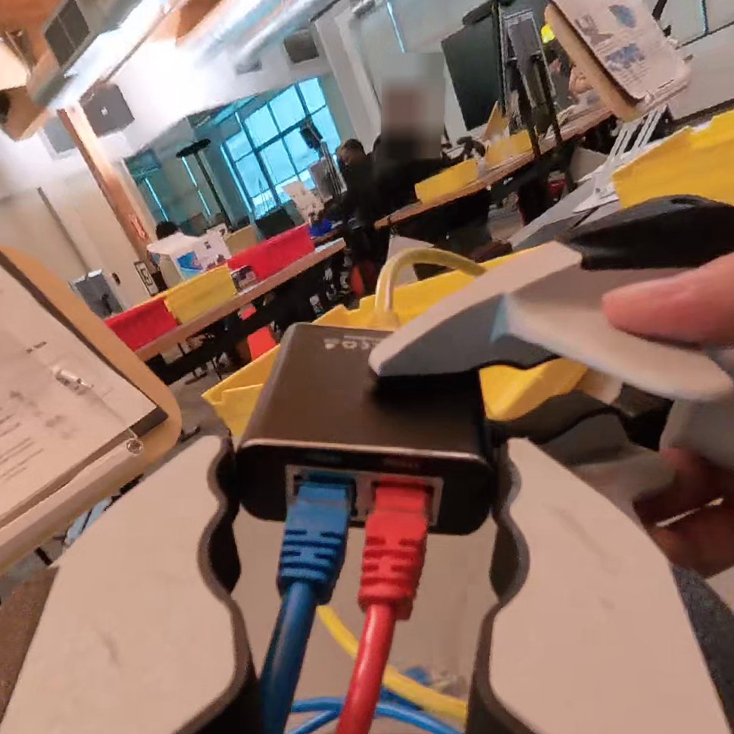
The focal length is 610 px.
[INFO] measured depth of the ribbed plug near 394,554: 110mm.
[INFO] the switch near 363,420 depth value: 127mm.
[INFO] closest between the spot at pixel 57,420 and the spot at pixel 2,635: The spot at pixel 2,635.
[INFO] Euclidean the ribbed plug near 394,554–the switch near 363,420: 30mm.
